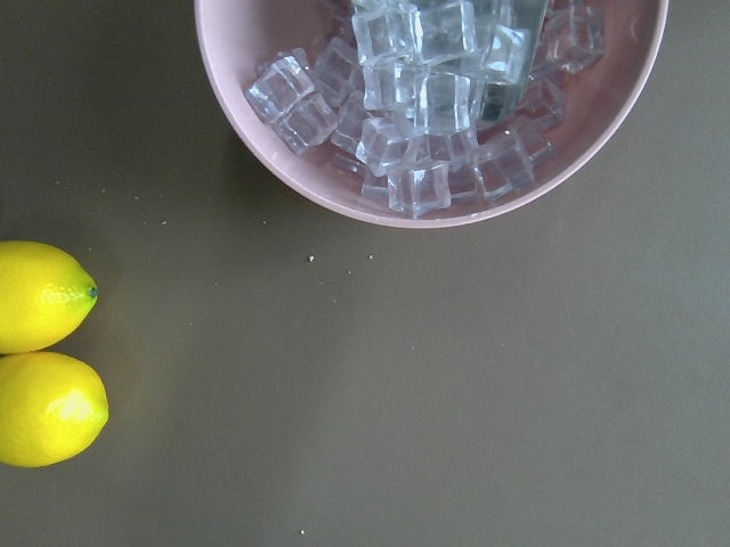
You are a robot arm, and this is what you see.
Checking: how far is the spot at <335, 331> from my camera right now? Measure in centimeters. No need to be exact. 32cm.
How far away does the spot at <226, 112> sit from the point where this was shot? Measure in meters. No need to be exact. 0.22m.
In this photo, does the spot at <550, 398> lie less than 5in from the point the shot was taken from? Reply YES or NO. NO.
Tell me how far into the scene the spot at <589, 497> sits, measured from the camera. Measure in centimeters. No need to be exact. 31cm.
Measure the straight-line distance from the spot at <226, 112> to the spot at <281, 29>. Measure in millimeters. 82mm.
